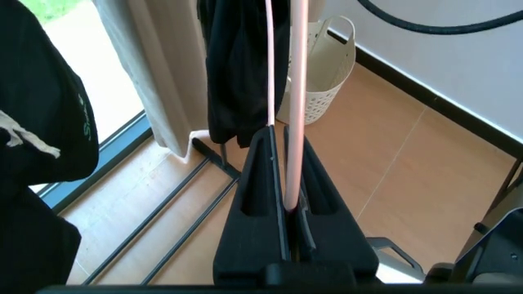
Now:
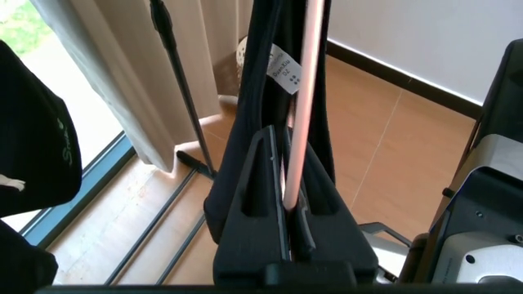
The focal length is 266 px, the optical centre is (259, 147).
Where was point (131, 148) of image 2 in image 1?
[149, 129]
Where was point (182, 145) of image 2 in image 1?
[198, 133]
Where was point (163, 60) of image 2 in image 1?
[195, 47]
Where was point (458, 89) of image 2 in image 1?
[485, 114]
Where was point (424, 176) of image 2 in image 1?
[436, 198]
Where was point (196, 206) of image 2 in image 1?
[205, 195]
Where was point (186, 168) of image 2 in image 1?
[200, 156]
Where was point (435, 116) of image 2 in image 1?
[457, 138]
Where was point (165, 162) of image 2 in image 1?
[180, 147]
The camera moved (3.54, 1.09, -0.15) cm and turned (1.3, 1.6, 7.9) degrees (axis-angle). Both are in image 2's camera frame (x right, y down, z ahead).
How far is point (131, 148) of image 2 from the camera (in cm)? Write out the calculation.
Match in image 1: (149, 129)
Lens distortion: small
With the camera's turn undone = (149, 129) rotated by (-1.3, -1.6, -7.9) degrees = (139, 151)
Disparity in x = 139 - 131 = 8 px, too small to triangulate
Depth ≈ 121.6 cm
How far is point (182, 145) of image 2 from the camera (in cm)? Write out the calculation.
Match in image 1: (198, 133)
Lens distortion: small
With the camera's turn undone = (198, 133) rotated by (-1.3, -1.6, -7.9) degrees = (189, 148)
Disparity in x = 189 - 182 = 7 px, too small to triangulate
Depth ≈ 122.7 cm
